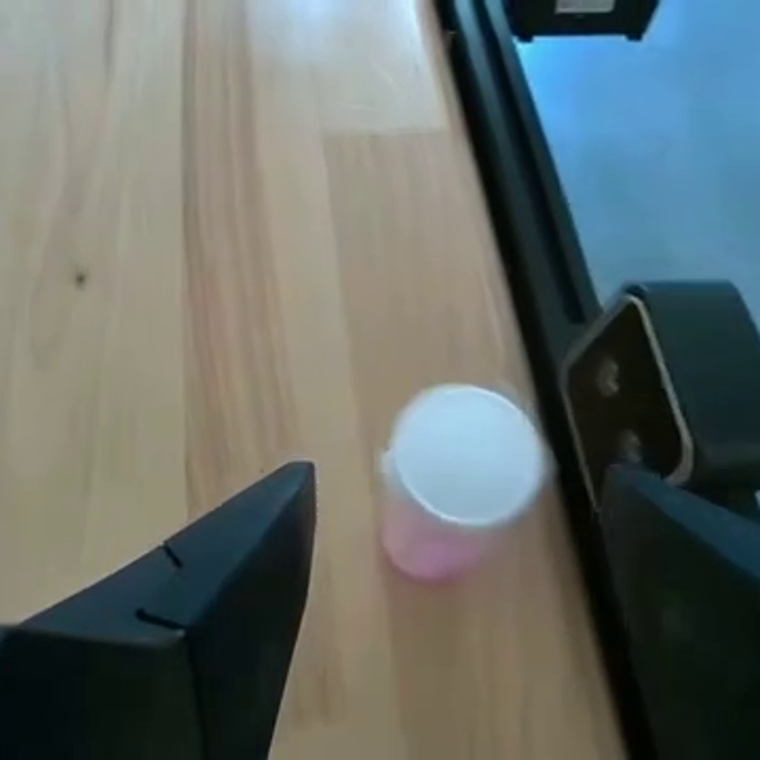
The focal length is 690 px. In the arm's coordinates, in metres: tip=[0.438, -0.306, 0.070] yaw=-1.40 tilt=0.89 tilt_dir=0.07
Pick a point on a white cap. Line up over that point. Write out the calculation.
White cap: pixel (467, 446)
Where the gripper would land: (449, 524)
Error right in the image ≈ 0.003 m
Error up in the image ≈ 0.014 m
Image right, in the arm's axes = (cos(yaw), sin(yaw)) = (cos(-1.40), sin(-1.40)) = (0.170, -0.985)
Image up, in the arm's axes = (-sin(yaw), cos(yaw)) = (0.985, 0.170)
Move = error right × image right + error up × image up = 0.003 × (0.170, -0.985) + 0.014 × (0.985, 0.170) = (0.014, -0.001) m
Goal = tip + move = (0.438, -0.306) + (0.014, -0.001) = (0.452, -0.307) m
Distance to move = √(0.014² + (-0.001)²) = 0.014 m
Lined up before the move (within 0.02 m)? 0.014 < 0.02, so yes
